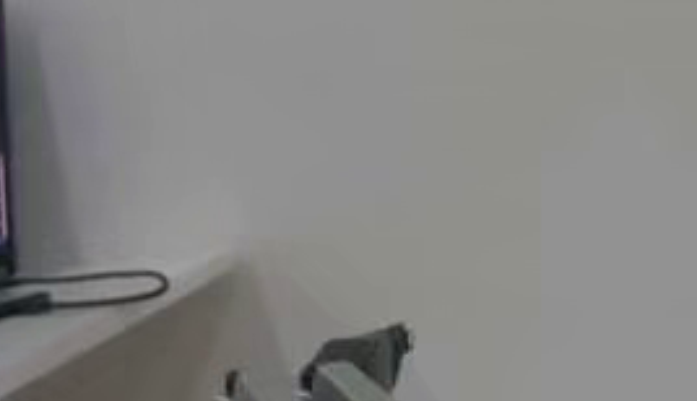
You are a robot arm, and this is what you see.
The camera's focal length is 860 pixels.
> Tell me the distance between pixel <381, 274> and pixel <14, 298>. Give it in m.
0.274 m
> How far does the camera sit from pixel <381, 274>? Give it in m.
0.765 m
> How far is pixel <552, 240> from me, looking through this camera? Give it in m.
0.713 m
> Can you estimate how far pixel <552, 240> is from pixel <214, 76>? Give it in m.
0.329 m
